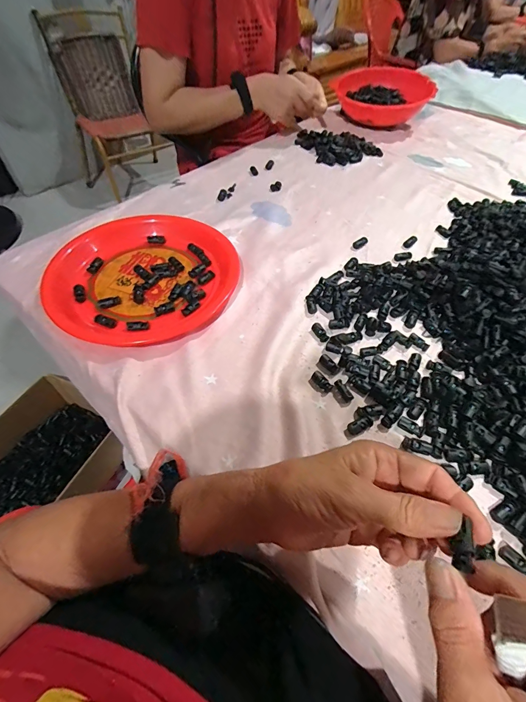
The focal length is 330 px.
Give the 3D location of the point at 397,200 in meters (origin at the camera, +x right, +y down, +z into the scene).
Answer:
(0.259, -0.288, 0.629)

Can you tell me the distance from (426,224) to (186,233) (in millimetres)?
415

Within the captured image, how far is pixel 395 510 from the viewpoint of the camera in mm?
195

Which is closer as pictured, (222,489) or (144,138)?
(222,489)

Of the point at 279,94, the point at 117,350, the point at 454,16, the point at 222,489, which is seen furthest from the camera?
the point at 454,16

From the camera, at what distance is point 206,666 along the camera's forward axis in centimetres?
24.2

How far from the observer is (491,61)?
108.7 cm

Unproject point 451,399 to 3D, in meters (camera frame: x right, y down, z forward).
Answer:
(0.205, 0.052, 0.358)

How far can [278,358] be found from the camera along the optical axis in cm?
40.6

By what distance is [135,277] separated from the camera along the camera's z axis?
1.564ft

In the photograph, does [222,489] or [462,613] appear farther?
[222,489]

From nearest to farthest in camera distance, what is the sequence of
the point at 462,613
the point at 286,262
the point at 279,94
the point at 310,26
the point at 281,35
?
1. the point at 462,613
2. the point at 286,262
3. the point at 279,94
4. the point at 281,35
5. the point at 310,26

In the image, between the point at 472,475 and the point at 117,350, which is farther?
the point at 117,350

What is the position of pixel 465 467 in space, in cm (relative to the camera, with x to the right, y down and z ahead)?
(20.3, 11.7, 33.1)

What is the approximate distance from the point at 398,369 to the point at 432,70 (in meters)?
1.150

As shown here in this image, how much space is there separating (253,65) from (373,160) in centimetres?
36.0

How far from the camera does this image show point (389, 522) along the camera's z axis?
0.635ft

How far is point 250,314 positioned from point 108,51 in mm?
1492

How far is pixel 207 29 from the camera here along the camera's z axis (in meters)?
0.648

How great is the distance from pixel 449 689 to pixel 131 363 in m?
0.367

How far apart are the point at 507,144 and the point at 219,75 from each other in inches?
27.04

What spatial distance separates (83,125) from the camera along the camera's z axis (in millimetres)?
1301

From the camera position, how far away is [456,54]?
3.654ft
